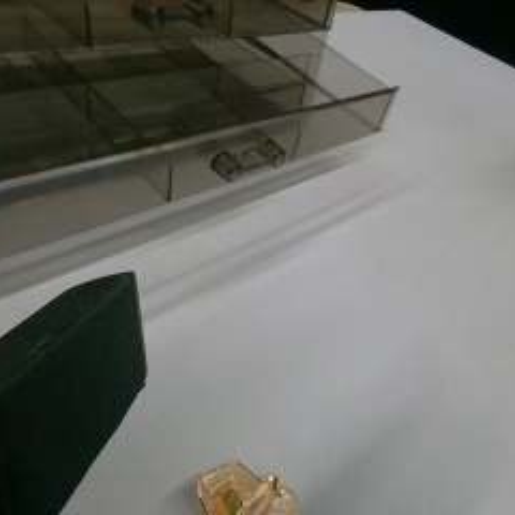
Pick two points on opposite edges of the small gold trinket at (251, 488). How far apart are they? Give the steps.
Actual size ≈ 2.9 cm
Edges: (196, 488), (286, 488)
Size in pixels = 286 - 196 = 90 px
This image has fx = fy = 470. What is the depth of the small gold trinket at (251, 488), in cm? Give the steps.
Distance = focal length * actual size / size in pixels = 470 * 2.9 / 90 = 15.1 cm
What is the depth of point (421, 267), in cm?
26.1
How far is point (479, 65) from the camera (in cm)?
55.0
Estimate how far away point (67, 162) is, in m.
0.221
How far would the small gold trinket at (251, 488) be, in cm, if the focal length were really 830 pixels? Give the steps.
Distance = focal length * actual size / size in pixels = 830 * 2.9 / 90 = 26.7 cm
